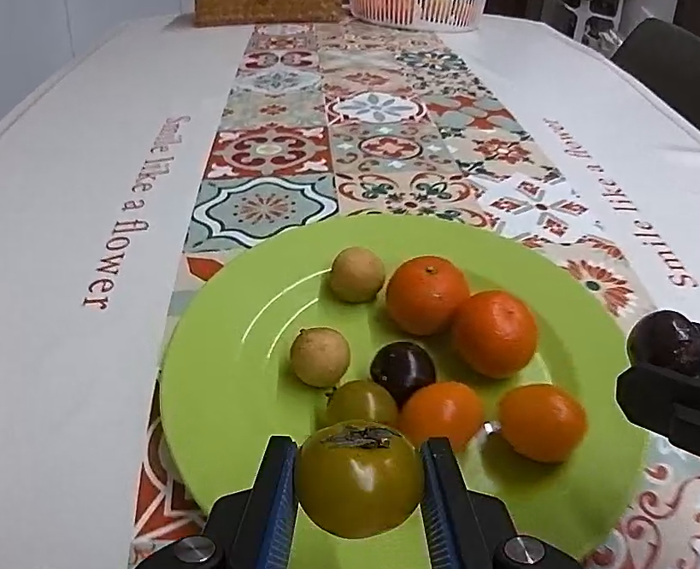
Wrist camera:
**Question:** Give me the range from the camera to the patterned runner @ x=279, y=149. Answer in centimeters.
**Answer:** About 42.6 centimeters.

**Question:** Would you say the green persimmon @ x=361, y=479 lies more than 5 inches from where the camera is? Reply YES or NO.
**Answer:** NO.

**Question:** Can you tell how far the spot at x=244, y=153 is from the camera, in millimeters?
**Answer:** About 421 millimeters.

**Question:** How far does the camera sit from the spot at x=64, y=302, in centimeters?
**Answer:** About 27.8 centimeters.

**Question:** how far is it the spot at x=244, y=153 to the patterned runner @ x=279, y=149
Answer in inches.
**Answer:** About 1.2 inches.

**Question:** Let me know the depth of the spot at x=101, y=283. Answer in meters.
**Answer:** About 0.292 meters.

